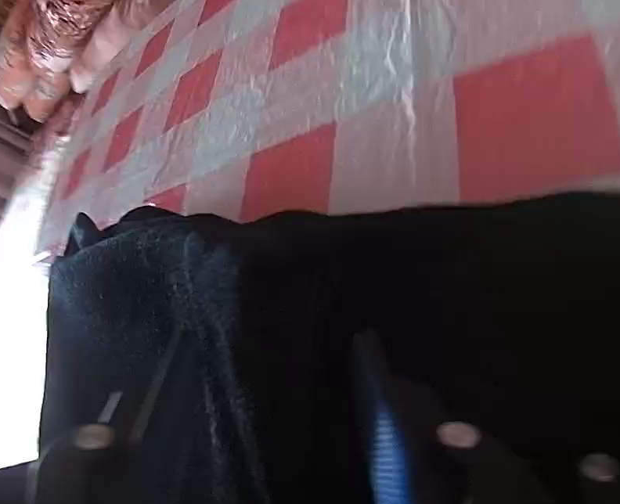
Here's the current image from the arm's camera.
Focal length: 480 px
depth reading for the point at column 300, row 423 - 13.1 cm
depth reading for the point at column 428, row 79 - 17.8 cm
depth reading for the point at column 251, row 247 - 14.3 cm
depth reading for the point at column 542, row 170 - 13.5 cm
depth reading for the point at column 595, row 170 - 12.3 cm
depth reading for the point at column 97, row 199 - 39.4 cm
